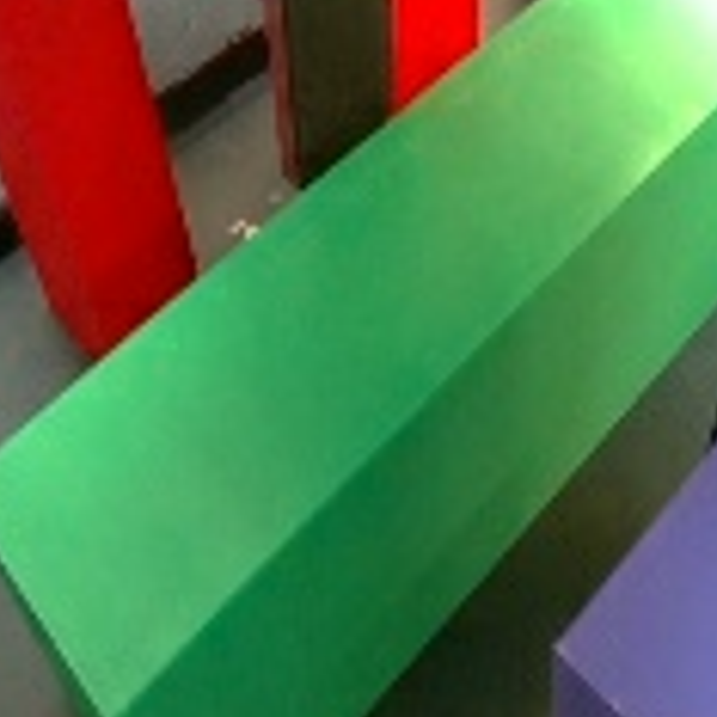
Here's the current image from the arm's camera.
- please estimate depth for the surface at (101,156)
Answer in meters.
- Maybe 0.163 meters.
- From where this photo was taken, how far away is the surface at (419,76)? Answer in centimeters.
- Estimated at 20.1 centimeters.
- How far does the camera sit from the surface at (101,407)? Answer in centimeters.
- It's 12.7 centimeters away.
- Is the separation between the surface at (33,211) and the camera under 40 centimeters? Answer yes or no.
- yes
